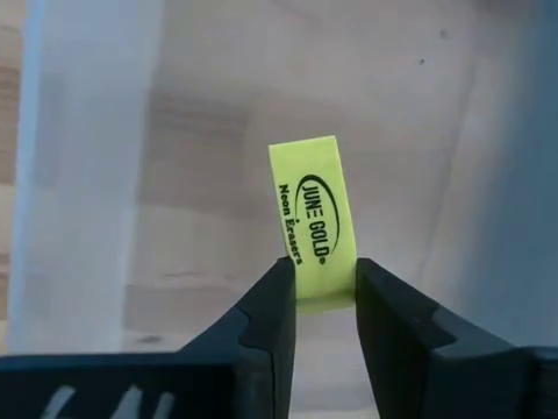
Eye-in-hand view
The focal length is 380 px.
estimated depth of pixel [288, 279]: 8.8 cm
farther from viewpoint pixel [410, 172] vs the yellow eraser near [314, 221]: pixel [410, 172]
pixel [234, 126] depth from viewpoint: 12.2 cm
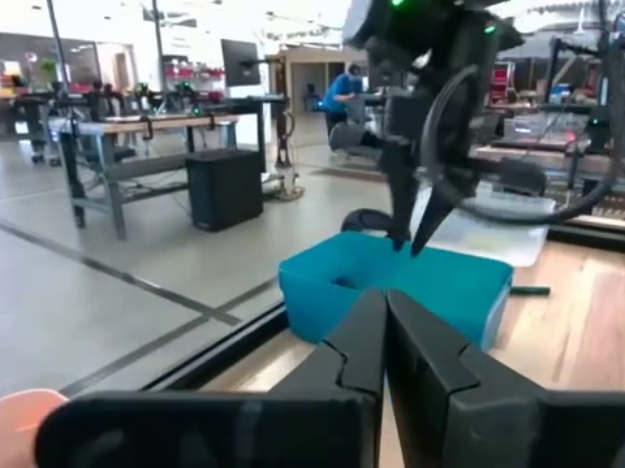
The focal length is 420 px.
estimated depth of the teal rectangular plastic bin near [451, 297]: 40.9 cm
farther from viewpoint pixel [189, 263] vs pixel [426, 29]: pixel [189, 263]
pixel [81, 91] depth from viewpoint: 339.4 cm
